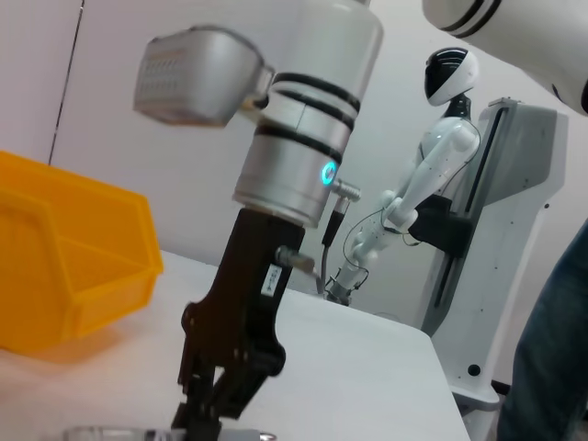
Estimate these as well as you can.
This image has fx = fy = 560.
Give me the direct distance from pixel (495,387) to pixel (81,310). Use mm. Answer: 2547 mm
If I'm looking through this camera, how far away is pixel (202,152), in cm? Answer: 84.3 cm
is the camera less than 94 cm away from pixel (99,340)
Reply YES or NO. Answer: YES
